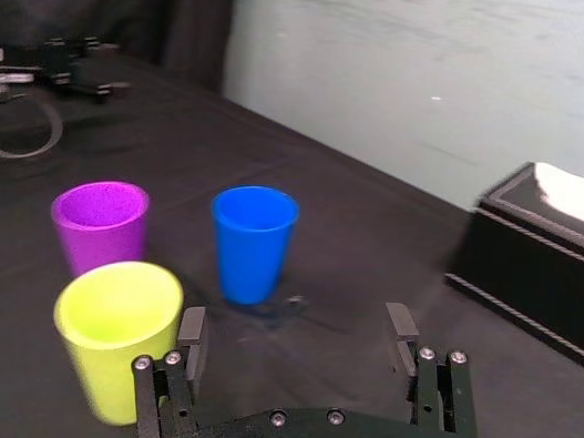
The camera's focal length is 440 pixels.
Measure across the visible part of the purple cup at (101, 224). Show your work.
Physical size ≈ 6.2 cm
Edges: (59, 235), (147, 213)
Size in pixels = sqrt((147 - 59)^2 + (235 - 213)^2) = 91 px
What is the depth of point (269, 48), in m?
1.045
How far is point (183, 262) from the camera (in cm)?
39.8
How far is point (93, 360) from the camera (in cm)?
21.7
